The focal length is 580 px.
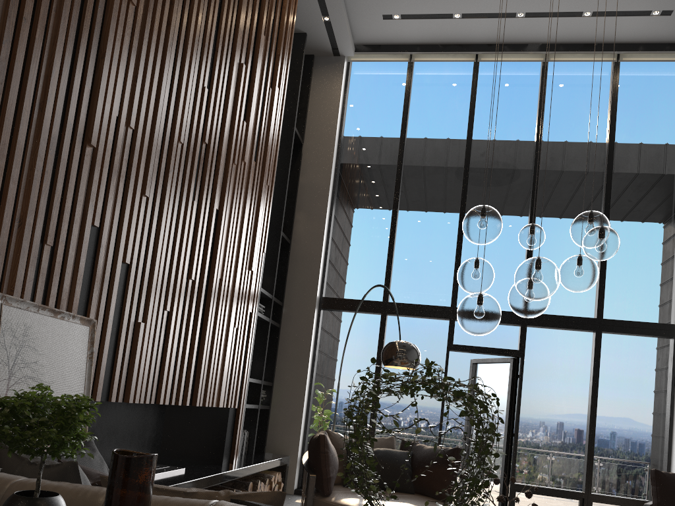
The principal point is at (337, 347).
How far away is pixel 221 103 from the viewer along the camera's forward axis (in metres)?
4.58

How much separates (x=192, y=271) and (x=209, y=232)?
0.43 m

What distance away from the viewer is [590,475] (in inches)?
263

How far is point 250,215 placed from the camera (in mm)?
5463

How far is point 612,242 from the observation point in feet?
9.92

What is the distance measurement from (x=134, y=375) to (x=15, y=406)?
2345mm

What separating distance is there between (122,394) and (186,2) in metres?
2.66

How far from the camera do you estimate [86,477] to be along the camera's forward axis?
6.52 ft

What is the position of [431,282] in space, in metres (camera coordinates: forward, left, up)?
(7.37, -1.20, 0.82)

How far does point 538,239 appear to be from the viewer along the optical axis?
3662mm

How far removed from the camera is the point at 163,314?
13.2ft

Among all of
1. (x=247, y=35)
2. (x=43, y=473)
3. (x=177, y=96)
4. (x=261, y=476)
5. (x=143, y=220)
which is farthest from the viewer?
(x=261, y=476)

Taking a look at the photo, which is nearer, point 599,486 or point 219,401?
point 219,401

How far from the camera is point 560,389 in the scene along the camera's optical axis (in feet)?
22.8

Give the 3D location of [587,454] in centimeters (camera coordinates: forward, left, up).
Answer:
(670, -291, -125)

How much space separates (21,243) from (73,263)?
15.6 inches

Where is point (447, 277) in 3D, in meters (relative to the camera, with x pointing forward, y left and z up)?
(7.34, -1.41, 0.88)

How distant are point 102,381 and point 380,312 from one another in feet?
14.7

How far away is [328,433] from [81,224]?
126 inches

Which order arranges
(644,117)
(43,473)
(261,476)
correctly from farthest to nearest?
(644,117) → (261,476) → (43,473)

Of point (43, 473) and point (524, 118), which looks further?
point (524, 118)

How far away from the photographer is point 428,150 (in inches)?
299
